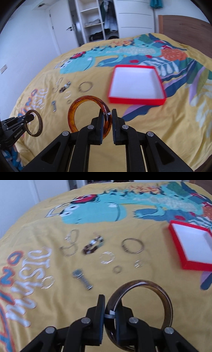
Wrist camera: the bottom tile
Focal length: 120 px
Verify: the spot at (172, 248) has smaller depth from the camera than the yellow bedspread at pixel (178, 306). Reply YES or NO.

NO

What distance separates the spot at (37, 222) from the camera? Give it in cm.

54.7 cm

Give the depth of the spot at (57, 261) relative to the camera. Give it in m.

0.337 m

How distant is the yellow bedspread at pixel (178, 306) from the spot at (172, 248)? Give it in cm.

19.4 cm

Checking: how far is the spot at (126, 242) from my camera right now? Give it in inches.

14.5 in

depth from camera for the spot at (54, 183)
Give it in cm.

140.9 cm

